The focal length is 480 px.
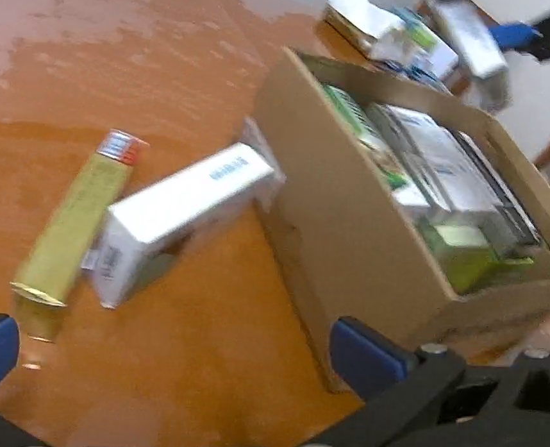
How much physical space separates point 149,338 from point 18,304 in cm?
7.8

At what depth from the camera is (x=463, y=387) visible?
9.2cm

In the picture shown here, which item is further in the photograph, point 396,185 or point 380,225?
point 396,185

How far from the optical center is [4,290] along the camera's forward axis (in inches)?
8.74

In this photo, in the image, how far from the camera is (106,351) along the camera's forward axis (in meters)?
0.23

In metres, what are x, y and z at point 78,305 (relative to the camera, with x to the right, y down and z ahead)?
(-0.105, 0.046, 0.241)

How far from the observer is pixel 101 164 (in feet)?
0.86

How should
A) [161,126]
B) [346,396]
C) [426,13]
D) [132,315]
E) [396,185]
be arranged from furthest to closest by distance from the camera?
[426,13] → [161,126] → [396,185] → [346,396] → [132,315]

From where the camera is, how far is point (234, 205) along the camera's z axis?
290 millimetres

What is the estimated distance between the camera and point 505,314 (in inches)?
12.01

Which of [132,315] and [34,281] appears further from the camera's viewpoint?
[132,315]

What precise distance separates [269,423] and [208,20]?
19.24 inches

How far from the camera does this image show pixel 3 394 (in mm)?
189

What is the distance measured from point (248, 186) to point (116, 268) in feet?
0.31

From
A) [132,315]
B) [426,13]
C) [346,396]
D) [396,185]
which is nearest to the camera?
[132,315]

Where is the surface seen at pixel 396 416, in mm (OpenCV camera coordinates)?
(22, 33, 76)

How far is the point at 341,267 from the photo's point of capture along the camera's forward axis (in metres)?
0.28

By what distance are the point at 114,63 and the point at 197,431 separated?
33.2 cm

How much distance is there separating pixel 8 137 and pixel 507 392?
0.32 m

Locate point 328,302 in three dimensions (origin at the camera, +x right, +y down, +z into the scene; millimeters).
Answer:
(33, 47, 284)

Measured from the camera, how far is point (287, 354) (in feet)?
0.95

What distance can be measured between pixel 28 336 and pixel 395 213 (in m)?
0.20

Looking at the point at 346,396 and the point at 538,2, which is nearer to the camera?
the point at 346,396
